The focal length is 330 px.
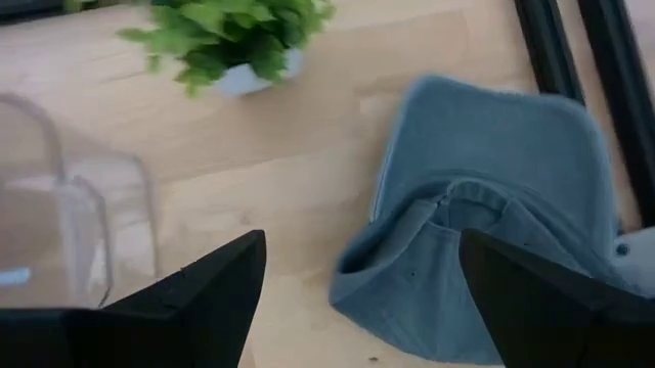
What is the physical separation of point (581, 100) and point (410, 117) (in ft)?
0.479

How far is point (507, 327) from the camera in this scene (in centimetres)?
8.1

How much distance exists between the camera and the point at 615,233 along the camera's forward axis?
0.247m

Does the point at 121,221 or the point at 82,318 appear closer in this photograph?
the point at 82,318

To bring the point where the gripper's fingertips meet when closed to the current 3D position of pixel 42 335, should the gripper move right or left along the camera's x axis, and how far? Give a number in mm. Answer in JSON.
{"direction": "left", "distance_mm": 41}

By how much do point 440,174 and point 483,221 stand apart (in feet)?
0.152

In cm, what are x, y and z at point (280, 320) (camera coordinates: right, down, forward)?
(-3.8, 10.5, 25.6)

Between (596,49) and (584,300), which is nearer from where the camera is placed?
(584,300)

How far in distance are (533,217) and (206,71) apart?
234 mm

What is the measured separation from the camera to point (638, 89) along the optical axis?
0.263m

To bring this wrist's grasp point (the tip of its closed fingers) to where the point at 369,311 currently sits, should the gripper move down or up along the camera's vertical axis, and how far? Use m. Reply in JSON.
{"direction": "down", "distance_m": 0.075}

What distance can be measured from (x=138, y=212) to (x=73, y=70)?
129 mm

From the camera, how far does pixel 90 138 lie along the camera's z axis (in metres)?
0.262

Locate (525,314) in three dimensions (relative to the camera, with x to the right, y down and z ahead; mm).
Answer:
(45, 29, 74)

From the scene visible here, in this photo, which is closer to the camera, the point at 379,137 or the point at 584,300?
the point at 584,300

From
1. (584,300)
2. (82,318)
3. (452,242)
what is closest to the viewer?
(82,318)

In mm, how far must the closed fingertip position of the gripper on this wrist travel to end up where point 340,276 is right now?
146

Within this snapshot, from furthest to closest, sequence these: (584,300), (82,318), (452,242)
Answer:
(452,242), (584,300), (82,318)

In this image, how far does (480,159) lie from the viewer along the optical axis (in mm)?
245

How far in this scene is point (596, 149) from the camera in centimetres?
23.7

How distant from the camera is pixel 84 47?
26.6cm

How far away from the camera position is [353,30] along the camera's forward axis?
273 millimetres

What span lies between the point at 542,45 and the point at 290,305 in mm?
292

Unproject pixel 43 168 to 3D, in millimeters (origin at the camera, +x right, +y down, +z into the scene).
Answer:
(-229, -14, 259)

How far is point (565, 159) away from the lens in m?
0.238

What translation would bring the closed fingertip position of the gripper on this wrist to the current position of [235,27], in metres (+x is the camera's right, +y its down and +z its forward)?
(-0.059, -0.101, 0.059)

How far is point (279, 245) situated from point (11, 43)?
274mm
